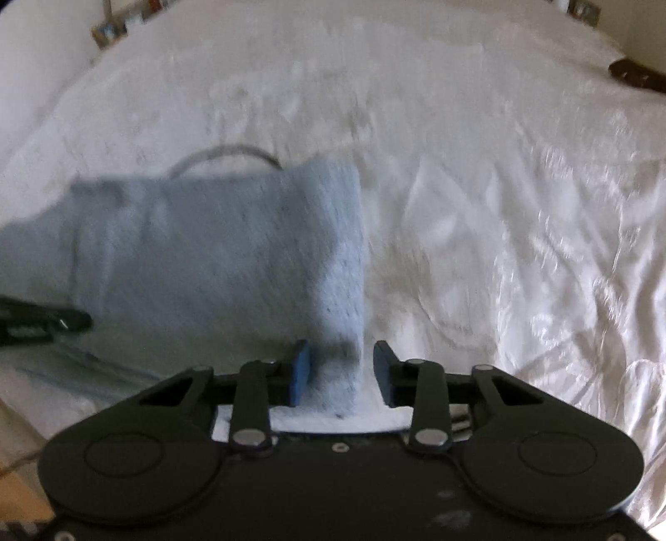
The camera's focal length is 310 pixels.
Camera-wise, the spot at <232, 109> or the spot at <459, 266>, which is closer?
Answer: spot at <459, 266>
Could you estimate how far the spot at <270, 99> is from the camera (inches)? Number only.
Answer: 13.2
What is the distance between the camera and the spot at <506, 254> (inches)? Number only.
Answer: 9.0
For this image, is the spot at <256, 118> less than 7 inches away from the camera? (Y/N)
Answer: N
